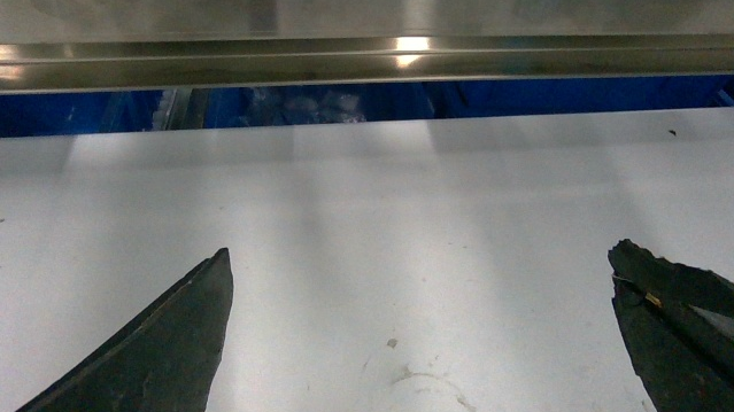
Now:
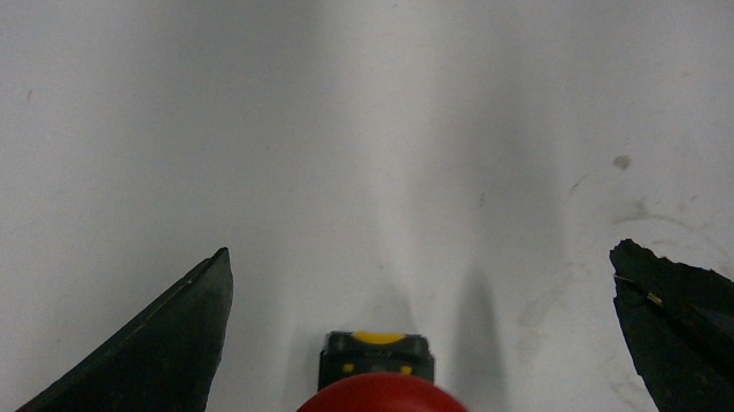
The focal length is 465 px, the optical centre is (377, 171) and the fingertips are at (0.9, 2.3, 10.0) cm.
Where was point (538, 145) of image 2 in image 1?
[340, 342]
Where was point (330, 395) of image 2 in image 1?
out of view
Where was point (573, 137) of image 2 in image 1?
[361, 332]
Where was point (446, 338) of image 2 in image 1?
out of view
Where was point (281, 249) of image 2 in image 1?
out of view
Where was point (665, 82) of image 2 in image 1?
[412, 286]
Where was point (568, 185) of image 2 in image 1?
[360, 365]
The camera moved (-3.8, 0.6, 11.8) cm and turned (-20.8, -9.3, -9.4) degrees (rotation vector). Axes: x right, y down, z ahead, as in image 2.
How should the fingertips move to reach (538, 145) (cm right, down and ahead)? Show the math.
Same point in image 1: (340, 342)
Lens distortion: small
With the camera's turn undone = (340, 342) rotated by (20.8, 9.3, 9.4) degrees = (404, 165)
Disparity in x = 404 - 538 = -134 px
Pixels from centre = 404 - 377 = 27 px
Depth = (focal length · move right - pixels from centre · move ahead) / disparity = (465 · (-3.8) - 27 · 11.8) / (-134) = (-1767 - 318.6) / (-134) = -2085.6 / (-134) = 15.6 cm
Right of the camera = (x - centre x) · depth / focal length = (538 - 377) · 15.6 / 465 = 5.4 cm
Down from the camera = (y - centre y) · depth / focal length = (145 - 171) · 15.6 / 465 = -0.9 cm
Offset = (right, down, depth) - fingertips = (5.4, -0.9, 15.6) - (0.9, 2.3, 10.0) = (4.5, -3.2, 5.6) cm
Between the fingers? no
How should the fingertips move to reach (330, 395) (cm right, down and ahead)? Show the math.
Same point in image 1: out of view, so can't triangulate
Depth ≈ 8.5 cm
Right of the camera = (x - centre x) · depth / focal length = (330 - 377) · 8.5 / 465 = -0.9 cm
Down from the camera = (y - centre y) · depth / focal length = (395 - 171) · 8.5 / 465 = 4.1 cm
Offset = (right, down, depth) - fingertips = (-0.9, 4.1, 8.5) - (0.9, 2.3, 10.0) = (-1.8, 1.8, -1.5) cm
Between the fingers? yes
